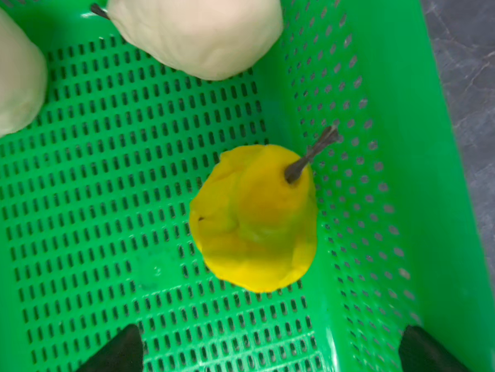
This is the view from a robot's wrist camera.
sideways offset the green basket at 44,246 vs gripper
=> 14.4 centimetres to the left.
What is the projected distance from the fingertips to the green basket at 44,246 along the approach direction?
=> About 7.1 centimetres.
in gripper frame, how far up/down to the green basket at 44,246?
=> 2.3 centimetres down.
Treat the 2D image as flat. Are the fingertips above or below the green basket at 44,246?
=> Below.
